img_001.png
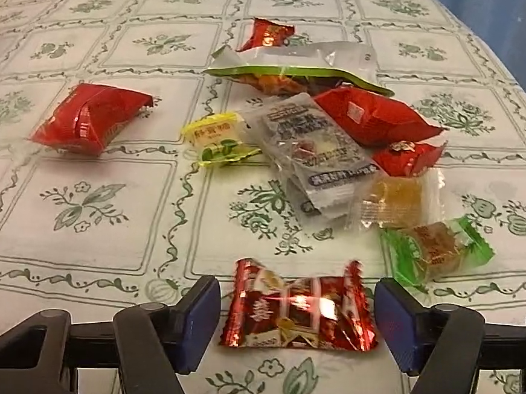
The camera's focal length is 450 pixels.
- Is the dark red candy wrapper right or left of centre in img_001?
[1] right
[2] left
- 2
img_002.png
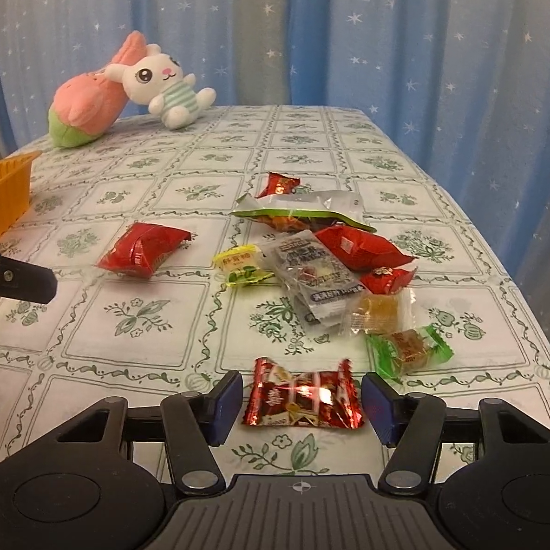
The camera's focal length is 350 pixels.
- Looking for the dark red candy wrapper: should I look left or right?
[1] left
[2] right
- 1
